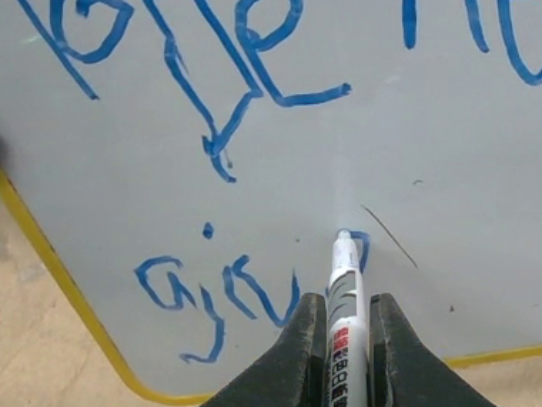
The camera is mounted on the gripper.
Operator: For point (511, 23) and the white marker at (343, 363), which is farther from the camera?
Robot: point (511, 23)
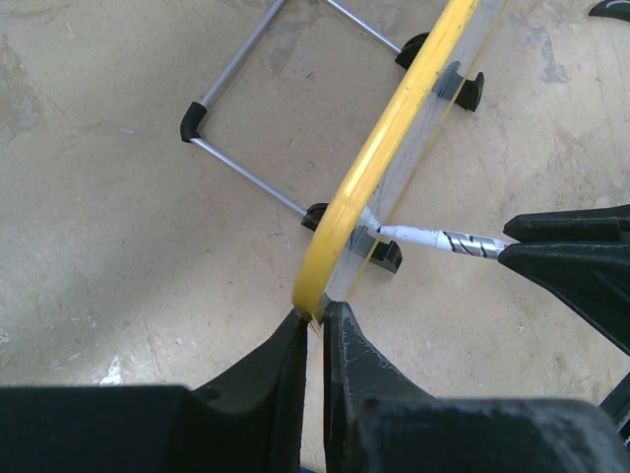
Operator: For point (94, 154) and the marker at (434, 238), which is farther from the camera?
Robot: point (94, 154)
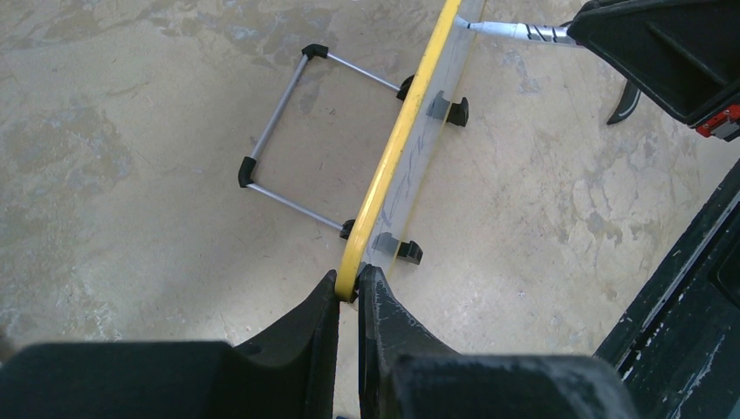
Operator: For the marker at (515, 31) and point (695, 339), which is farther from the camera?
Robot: point (695, 339)
